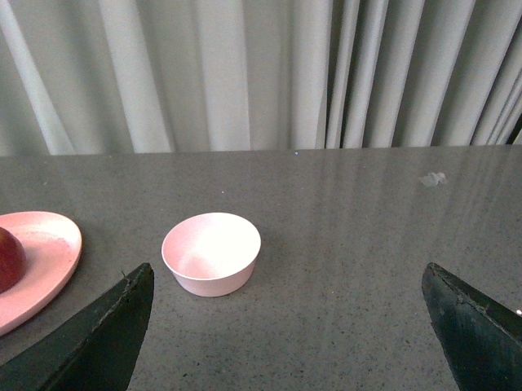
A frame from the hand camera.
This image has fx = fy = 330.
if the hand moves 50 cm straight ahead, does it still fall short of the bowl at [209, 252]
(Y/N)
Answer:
N
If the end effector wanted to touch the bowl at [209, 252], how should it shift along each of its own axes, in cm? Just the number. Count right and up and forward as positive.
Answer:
(-8.1, -21.7, 27.5)
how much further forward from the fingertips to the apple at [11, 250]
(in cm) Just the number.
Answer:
22.4
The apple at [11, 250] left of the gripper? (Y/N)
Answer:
Y
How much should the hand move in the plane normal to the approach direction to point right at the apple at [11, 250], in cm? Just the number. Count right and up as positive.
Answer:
(-30.6, -17.5)
